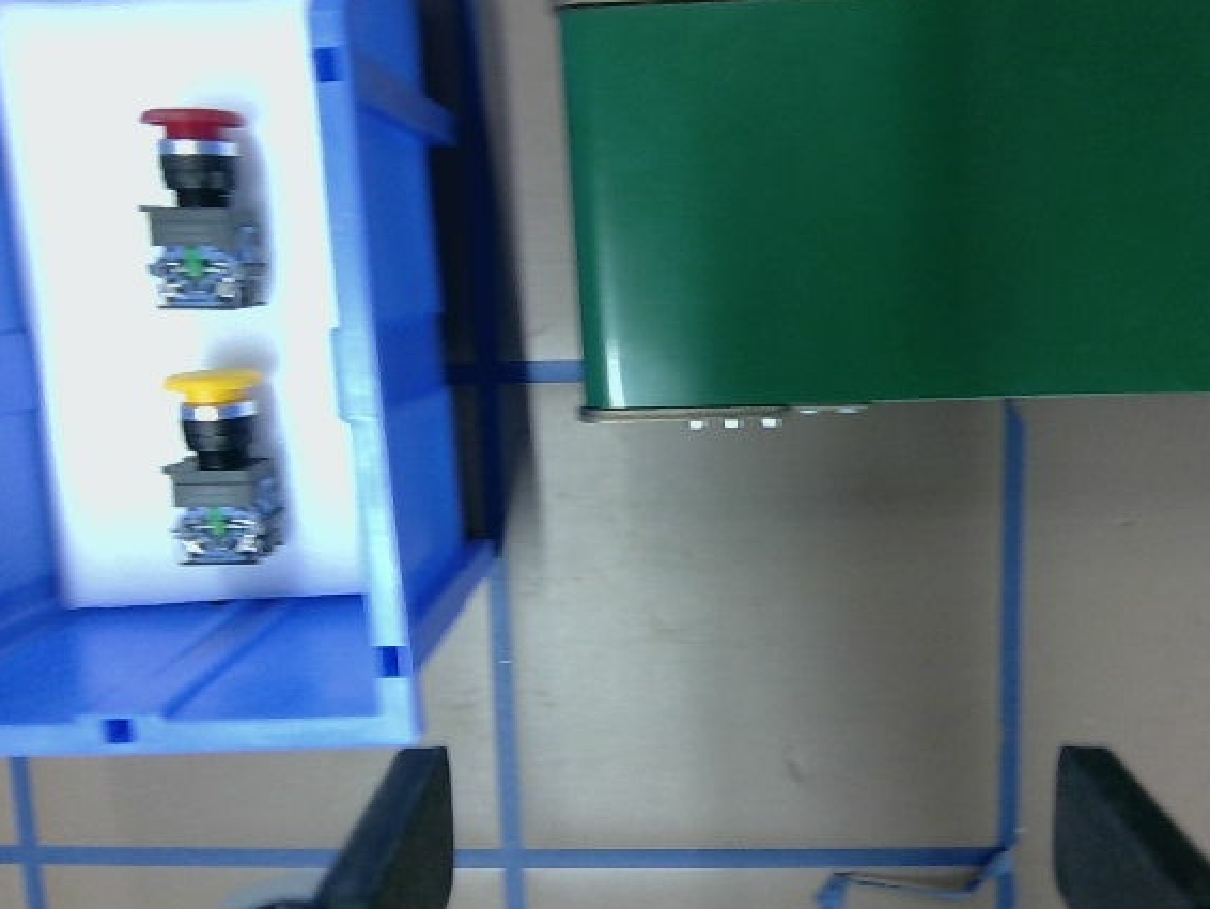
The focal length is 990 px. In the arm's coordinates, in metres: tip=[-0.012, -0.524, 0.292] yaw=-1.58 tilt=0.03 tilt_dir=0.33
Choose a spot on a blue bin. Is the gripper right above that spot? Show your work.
Blue bin: at (249, 672)
Going straight down, the gripper lands at: (725, 482)
Gap right in the image ≈ -0.179 m
Gap up in the image ≈ -0.051 m
Image right, in the arm's axes = (cos(yaw), sin(yaw)) = (cos(-1.58), sin(-1.58)) = (-0.009, -1.000)
Image up, in the arm's axes = (-sin(yaw), cos(yaw)) = (1.000, -0.009)
Move = gap right * image right + gap up * image up = -0.179 * (-0.009, -1.000) + (-0.051) * (1.000, -0.009) = (-0.049, 0.179) m
Target = tip + move = (-0.012, -0.524) + (-0.049, 0.179) = (-0.061, -0.345) m
Length of the move = sqrt((-0.049)^2 + 0.179^2) = 0.186 m
Lined up (within 0.02 m)? 0.186 >= 0.02, so no
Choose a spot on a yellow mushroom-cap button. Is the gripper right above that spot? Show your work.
Yellow mushroom-cap button: at (221, 386)
Going straight down, the gripper lands at: (725, 482)
Gap right in the image ≈ -0.203 m
Gap up in the image ≈ 0.053 m
Image right, in the arm's axes = (cos(yaw), sin(yaw)) = (cos(-1.58), sin(-1.58)) = (-0.009, -1.000)
Image up, in the arm's axes = (-sin(yaw), cos(yaw)) = (1.000, -0.009)
Move = gap right * image right + gap up * image up = -0.203 * (-0.009, -1.000) + 0.053 * (1.000, -0.009) = (0.055, 0.203) m
Target = tip + move = (-0.012, -0.524) + (0.055, 0.203) = (0.043, -0.321) m
Length of the move = sqrt(0.055^2 + 0.203^2) = 0.210 m
Lined up (within 0.02 m)? 0.210 >= 0.02, so no
